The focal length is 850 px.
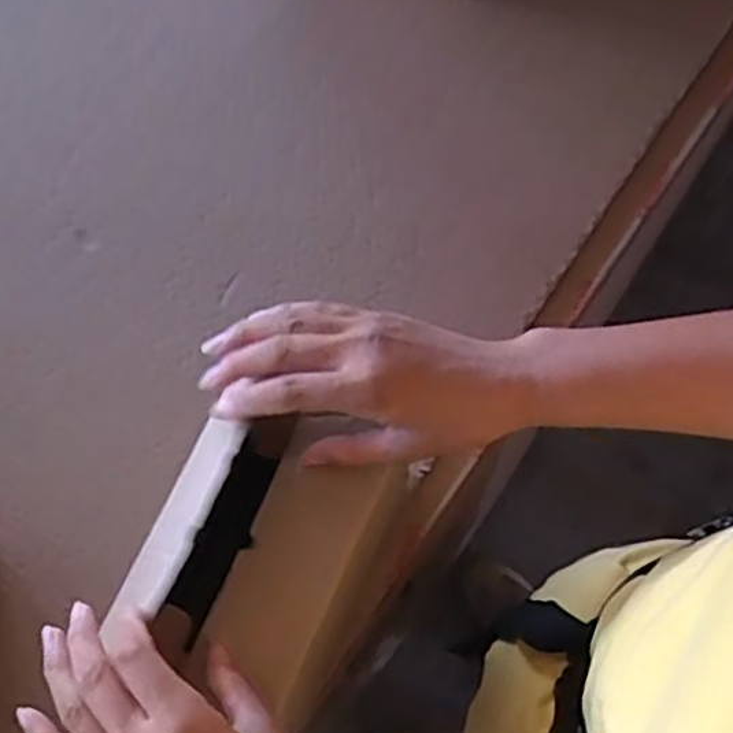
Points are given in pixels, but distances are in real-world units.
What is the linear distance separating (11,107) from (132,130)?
85mm

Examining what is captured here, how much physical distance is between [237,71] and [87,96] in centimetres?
11.1

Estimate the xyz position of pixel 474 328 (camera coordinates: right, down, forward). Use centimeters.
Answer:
(7.5, -2.0, 62.5)

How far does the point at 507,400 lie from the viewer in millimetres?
411

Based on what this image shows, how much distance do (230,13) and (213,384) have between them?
0.358 meters

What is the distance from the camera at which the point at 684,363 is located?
41.2 cm

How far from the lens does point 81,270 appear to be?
612mm

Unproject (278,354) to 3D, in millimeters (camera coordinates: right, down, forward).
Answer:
(-43, -1, 410)

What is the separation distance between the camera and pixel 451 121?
65.7 cm

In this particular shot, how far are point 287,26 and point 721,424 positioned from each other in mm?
437

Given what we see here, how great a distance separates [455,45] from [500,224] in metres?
0.131

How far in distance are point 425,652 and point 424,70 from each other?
804mm

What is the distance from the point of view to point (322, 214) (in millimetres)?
640

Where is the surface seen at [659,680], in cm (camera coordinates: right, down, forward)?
(10.9, 11.9, 30.5)

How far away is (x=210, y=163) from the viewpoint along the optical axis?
65.3 cm

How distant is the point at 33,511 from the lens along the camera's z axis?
1.826ft

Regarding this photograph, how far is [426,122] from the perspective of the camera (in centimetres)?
65.6

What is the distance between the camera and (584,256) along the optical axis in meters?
0.637
